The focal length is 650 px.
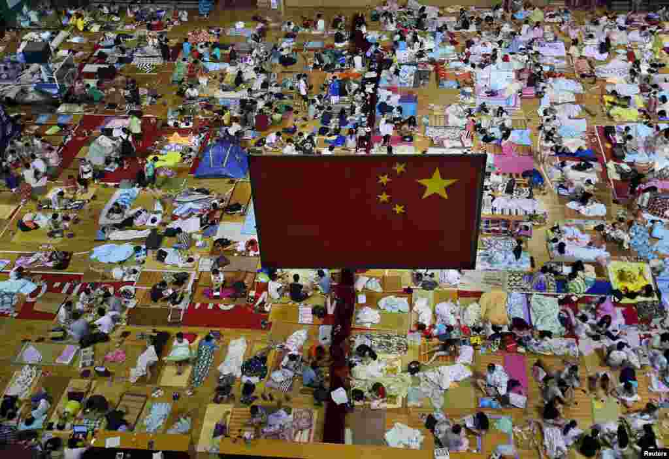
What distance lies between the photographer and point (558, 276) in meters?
17.5

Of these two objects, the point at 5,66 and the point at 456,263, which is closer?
the point at 456,263

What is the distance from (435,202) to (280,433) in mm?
6218

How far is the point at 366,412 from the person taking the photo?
595 inches

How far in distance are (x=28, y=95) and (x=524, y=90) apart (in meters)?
18.5

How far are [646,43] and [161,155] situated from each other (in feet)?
63.7

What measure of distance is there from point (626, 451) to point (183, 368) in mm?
10296

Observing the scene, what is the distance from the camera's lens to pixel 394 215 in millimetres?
13984

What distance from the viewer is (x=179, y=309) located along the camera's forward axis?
1739 cm

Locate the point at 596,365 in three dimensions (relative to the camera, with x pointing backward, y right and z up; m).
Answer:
(-15.65, 6.27, -3.25)

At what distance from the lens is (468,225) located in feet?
46.0

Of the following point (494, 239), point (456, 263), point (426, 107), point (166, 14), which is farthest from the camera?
point (166, 14)

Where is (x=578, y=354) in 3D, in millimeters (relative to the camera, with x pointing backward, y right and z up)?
(-15828, 5916, -3033)

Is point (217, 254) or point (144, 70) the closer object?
point (217, 254)

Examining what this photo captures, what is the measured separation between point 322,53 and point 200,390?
602 inches

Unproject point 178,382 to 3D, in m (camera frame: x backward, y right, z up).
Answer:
(-15.87, -3.80, -3.71)

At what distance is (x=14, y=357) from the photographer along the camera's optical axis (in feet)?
54.2

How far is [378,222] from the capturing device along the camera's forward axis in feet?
46.3

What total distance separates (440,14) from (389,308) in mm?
16380

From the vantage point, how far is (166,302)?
57.8 ft

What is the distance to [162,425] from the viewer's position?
15.1 metres

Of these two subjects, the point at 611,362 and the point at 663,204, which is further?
the point at 663,204

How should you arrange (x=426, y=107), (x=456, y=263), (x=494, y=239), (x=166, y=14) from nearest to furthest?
(x=456, y=263)
(x=494, y=239)
(x=426, y=107)
(x=166, y=14)
